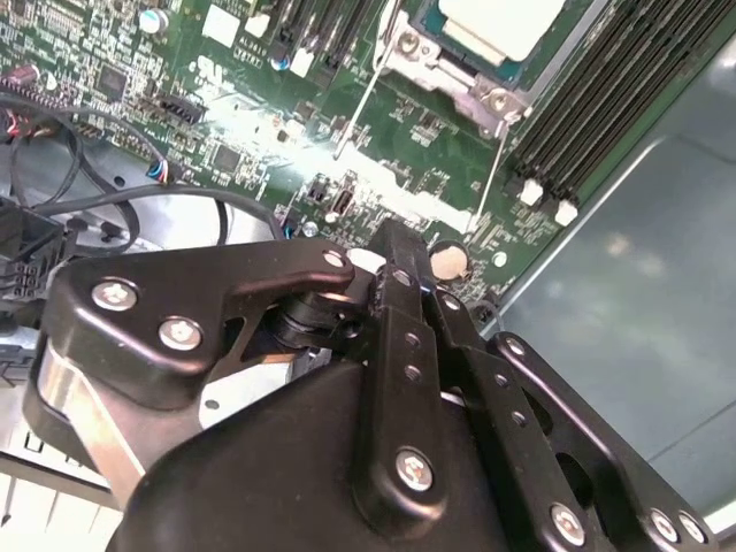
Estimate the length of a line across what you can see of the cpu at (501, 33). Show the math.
Actual span ≈ 4.1 cm
Edge pixels: (442, 33), (544, 33)
Span in the image = 544 − 442 = 102 px
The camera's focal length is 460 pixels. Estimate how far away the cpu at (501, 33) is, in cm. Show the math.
Depth = focal length × actual span / span in the image = 460 × 4.1 / 102 = 18.5 cm
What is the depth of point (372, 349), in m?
0.089
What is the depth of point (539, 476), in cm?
7.3
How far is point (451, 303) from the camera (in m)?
0.130
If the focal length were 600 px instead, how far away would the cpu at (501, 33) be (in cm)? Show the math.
Depth = focal length × actual span / span in the image = 600 × 4.1 / 102 = 24.1 cm
